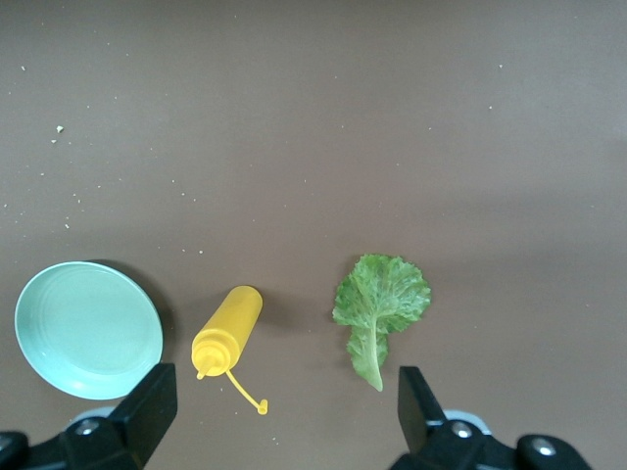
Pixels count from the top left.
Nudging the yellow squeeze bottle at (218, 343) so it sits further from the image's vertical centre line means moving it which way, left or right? left
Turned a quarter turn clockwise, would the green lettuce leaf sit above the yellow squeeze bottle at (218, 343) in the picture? no
